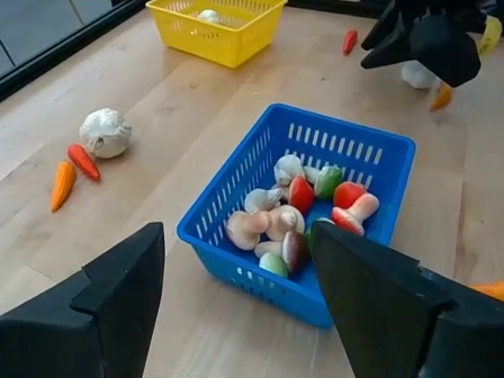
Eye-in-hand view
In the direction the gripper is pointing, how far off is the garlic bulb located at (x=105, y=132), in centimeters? 22.8 cm
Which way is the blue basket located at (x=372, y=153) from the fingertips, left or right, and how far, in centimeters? 12.0 cm right
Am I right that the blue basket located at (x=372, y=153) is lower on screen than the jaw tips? no
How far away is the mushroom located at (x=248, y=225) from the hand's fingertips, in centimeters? 15.2 cm
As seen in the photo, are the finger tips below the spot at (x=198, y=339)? no
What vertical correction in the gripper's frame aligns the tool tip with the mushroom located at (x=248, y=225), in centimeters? 6.4 cm down
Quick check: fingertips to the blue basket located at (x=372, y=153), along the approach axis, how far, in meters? 0.172 m
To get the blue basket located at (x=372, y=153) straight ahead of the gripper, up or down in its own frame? down
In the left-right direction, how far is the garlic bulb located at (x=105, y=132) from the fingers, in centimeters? 9.9 cm left
